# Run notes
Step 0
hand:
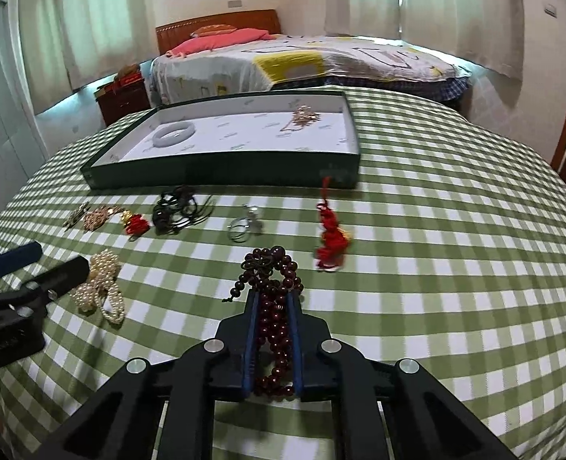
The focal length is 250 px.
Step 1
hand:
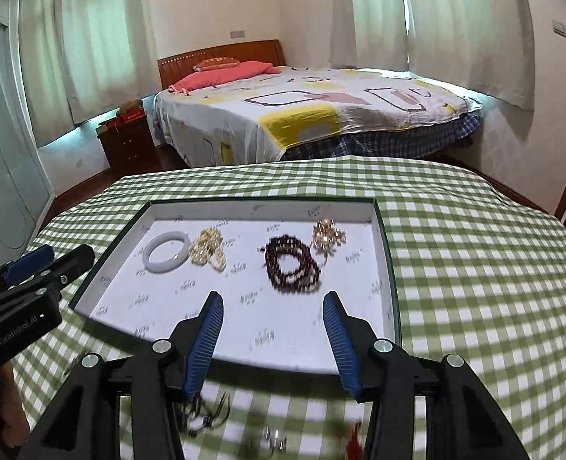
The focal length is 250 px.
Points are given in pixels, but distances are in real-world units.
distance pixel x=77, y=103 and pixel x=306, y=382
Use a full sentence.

The estimated distance from pixel x=306, y=382 to pixel x=77, y=103 is 2568 mm.

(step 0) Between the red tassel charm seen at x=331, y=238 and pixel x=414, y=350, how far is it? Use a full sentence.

The distance of pixel x=414, y=350 from the red tassel charm seen at x=331, y=238 is about 89 mm.

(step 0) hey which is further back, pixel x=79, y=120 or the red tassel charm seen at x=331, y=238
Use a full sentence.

For pixel x=79, y=120 versus the red tassel charm seen at x=331, y=238, the deeper object is pixel x=79, y=120.

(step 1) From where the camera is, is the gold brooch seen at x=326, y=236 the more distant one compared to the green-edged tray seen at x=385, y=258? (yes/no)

Yes.

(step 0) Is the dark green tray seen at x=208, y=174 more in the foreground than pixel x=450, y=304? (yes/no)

No.

